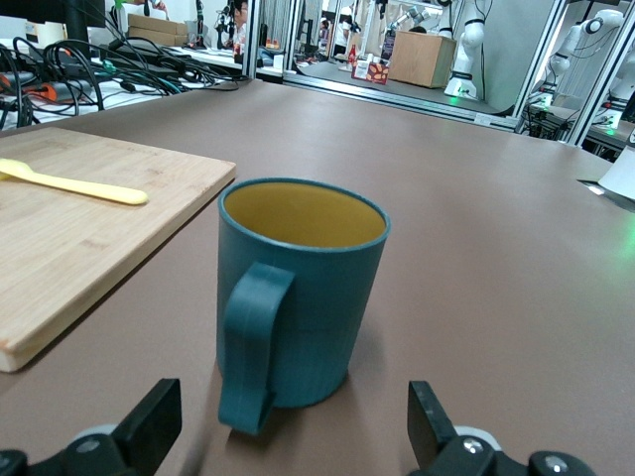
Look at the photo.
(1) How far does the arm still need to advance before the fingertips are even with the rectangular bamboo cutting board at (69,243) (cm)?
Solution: 10 cm
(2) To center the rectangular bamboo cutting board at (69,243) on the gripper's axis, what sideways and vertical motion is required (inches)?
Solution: left by 6 in, then up by 2 in
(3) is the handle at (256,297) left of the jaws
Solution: yep
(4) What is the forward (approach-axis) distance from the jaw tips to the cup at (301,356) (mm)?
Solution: 8 mm
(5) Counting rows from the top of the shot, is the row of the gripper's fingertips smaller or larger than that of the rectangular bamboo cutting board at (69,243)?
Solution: larger
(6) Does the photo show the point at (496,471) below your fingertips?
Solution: yep
